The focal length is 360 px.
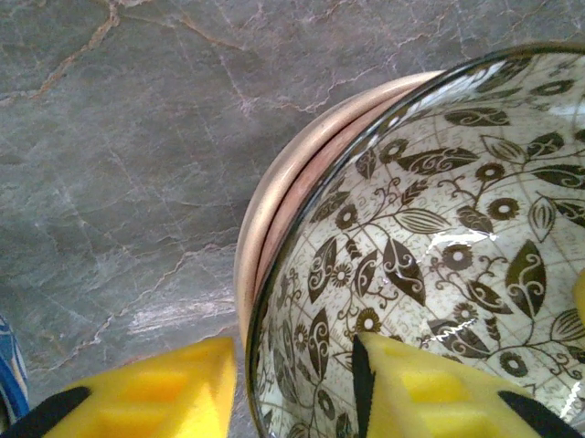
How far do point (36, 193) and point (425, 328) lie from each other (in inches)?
5.89

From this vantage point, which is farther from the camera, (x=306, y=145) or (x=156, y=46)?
(x=156, y=46)

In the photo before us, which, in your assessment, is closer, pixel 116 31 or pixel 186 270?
pixel 116 31

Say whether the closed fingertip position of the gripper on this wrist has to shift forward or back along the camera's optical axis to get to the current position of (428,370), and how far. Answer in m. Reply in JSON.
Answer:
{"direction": "back", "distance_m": 0.023}

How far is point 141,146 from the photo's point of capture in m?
0.129

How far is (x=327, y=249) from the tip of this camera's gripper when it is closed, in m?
0.037

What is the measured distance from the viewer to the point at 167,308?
145 mm

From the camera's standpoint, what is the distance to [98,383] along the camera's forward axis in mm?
67

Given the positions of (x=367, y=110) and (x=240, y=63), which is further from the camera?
(x=240, y=63)

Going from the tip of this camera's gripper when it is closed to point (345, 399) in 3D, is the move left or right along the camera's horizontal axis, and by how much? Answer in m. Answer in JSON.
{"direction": "right", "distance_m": 0.018}

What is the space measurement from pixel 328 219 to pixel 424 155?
36 millimetres

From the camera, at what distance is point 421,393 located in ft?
0.234

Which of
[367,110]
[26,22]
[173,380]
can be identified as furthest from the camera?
[26,22]

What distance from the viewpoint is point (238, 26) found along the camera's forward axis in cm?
12.9

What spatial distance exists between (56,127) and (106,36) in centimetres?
3.5

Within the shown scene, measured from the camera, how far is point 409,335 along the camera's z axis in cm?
13.5

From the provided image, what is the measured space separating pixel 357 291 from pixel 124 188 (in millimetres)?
93

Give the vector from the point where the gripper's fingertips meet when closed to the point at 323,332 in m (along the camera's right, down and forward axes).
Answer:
(0.011, 0.004, 0.029)

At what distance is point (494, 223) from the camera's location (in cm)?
12.7

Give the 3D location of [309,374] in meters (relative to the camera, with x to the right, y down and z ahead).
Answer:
(0.007, 0.050, 0.115)

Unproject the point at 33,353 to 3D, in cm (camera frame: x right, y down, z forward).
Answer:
(-9.7, 5.1, 13.5)

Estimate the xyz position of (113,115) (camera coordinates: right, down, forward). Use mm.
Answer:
(-61, -37, 125)

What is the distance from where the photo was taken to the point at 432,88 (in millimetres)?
76

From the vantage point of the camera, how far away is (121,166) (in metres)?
0.129

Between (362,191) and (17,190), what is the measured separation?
0.117 meters

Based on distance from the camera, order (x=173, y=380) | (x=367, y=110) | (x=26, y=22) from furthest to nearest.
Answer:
(x=26, y=22) > (x=367, y=110) > (x=173, y=380)

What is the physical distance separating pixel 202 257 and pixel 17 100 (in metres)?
0.082
